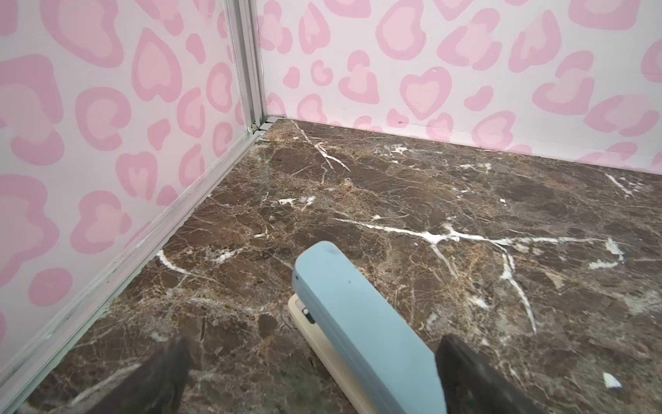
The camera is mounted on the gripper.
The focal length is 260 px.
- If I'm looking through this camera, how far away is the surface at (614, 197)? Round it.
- That's 13 inches.
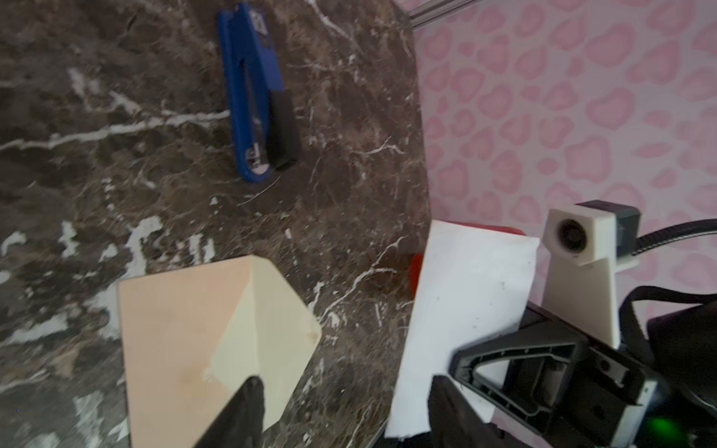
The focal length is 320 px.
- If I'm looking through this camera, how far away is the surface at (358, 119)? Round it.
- That's 20 inches.
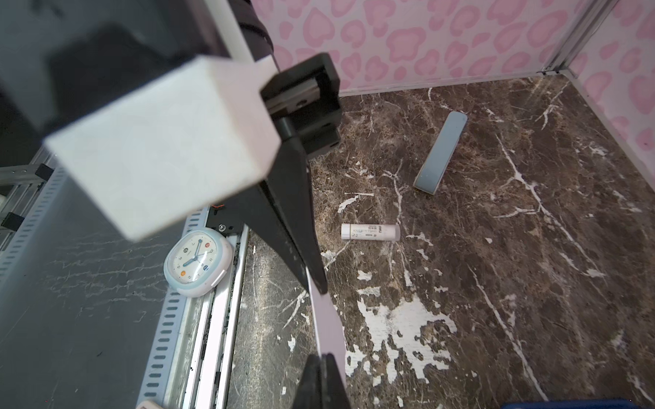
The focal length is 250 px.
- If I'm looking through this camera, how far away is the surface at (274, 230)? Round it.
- That's 5 inches.
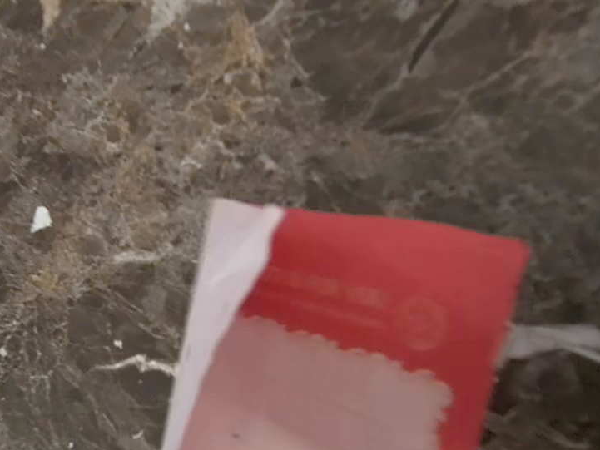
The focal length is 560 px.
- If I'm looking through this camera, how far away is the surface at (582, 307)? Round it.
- That's 5 inches.
